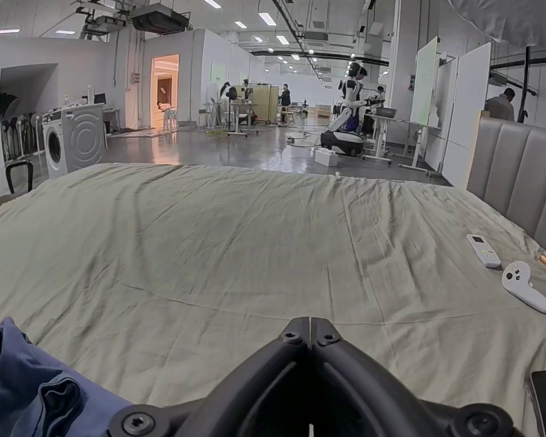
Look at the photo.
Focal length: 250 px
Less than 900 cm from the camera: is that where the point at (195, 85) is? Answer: Yes.
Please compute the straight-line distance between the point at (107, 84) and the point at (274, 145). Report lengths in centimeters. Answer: Just about 590 cm.
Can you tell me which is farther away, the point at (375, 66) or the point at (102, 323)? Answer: The point at (375, 66), I'd say.
